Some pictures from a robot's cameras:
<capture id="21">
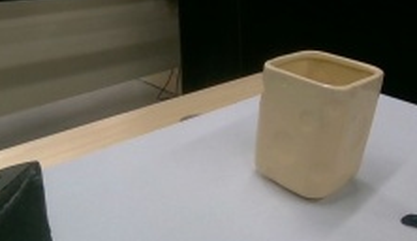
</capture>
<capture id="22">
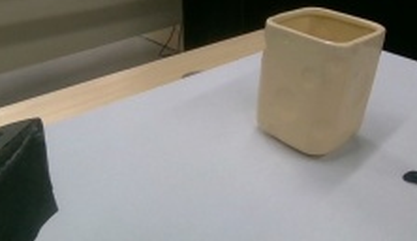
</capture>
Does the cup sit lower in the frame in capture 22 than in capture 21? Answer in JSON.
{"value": "no"}
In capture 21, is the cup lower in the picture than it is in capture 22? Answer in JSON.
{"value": "yes"}
